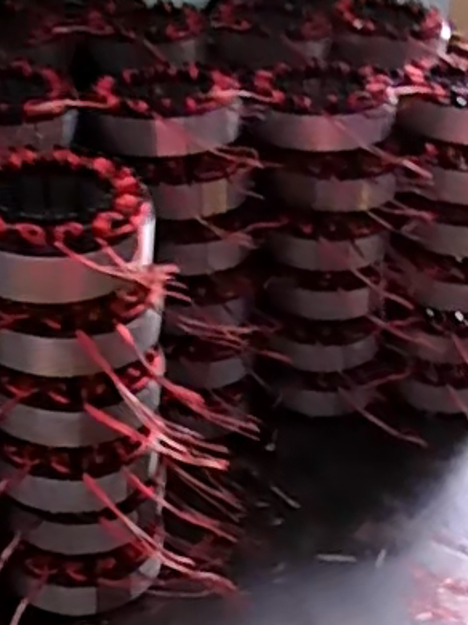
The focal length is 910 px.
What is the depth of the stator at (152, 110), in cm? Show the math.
Edges: (83, 114), (241, 105)
Actual span: about 9.1 cm
Span in the image = sqrt((241 - 83)^2 + (114 - 105)^2) = 158 px
Distance from the camera = focal length * actual span / span in the image = 910 * 9.1 / 158 = 52.4 cm
